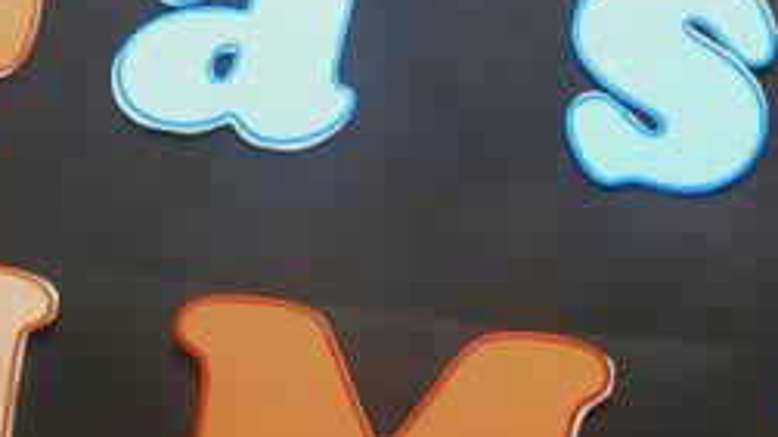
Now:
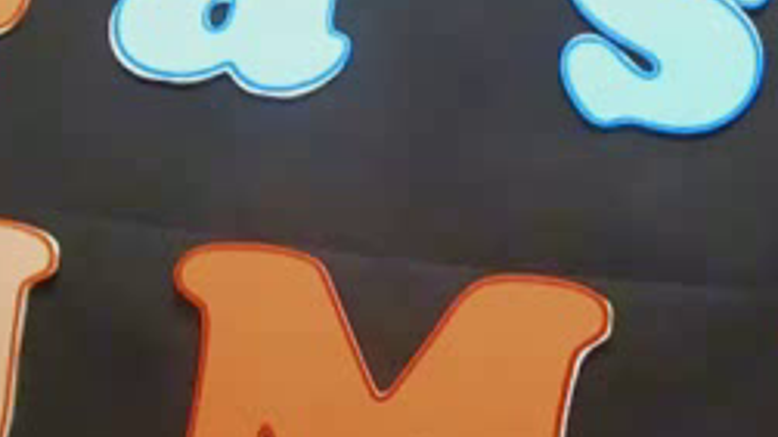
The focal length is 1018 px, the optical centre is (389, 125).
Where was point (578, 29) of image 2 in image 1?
[583, 86]
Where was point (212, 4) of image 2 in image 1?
[216, 54]
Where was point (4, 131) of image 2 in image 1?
[4, 176]
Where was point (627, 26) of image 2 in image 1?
[633, 84]
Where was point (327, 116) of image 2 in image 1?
[329, 170]
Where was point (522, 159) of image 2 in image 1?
[525, 216]
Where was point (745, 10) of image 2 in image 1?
[750, 69]
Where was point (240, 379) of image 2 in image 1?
[239, 430]
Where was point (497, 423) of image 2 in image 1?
out of view
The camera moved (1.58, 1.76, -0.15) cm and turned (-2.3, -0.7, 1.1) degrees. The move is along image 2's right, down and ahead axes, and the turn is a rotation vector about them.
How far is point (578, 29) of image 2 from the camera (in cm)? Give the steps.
In image 1: (583, 86)
Lens distortion: too large to triangulate
Depth ~ 90.7 cm
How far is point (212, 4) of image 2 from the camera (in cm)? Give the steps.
In image 1: (216, 54)
Lens distortion: too large to triangulate
Depth ~ 96.3 cm
